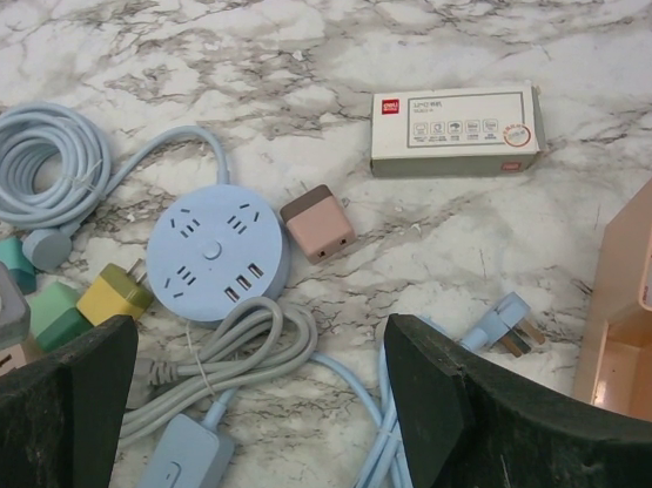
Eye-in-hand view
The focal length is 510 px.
If the round blue strip at x=215, y=253 were picked up and set down at the white box at x=455, y=131, which way would it have moved across the image: left or right? Right
Tell me whether the round blue strip at x=215, y=253 needs to go down or up in the image to reach the white box at x=455, y=131. Up
